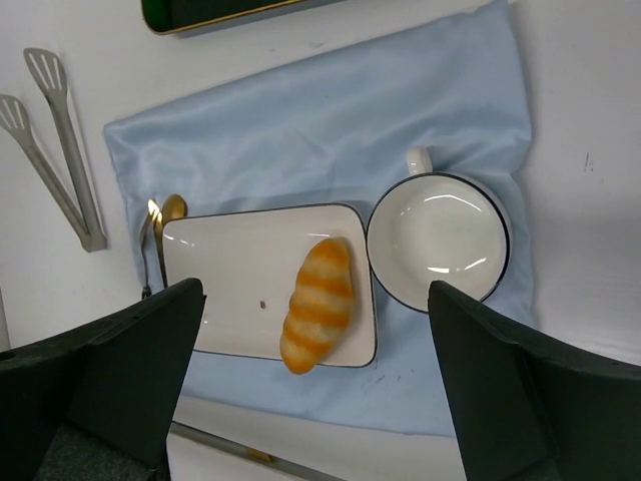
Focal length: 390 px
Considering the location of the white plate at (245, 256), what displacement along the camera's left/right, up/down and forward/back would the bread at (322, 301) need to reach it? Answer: 82 mm left, 36 mm up and 72 mm forward.
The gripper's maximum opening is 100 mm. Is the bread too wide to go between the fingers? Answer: Nope.
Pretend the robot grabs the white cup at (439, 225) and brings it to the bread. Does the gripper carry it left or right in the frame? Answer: Left.
